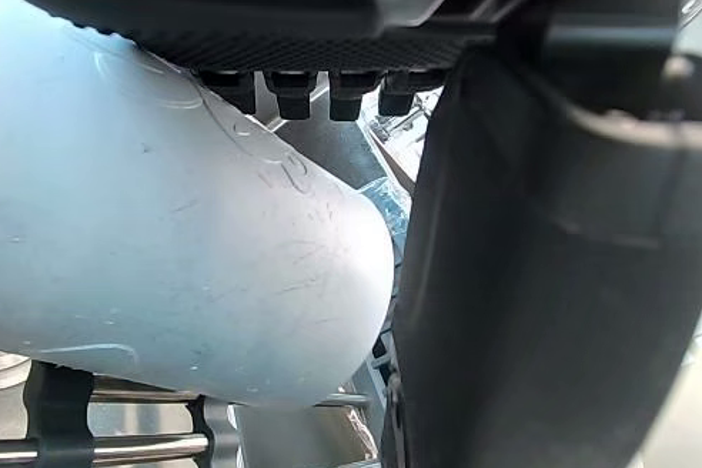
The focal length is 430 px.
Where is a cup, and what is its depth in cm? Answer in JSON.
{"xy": [121, 237], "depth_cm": 7.0}
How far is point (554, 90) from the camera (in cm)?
4.6
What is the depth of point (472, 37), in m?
0.06
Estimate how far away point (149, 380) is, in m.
0.09
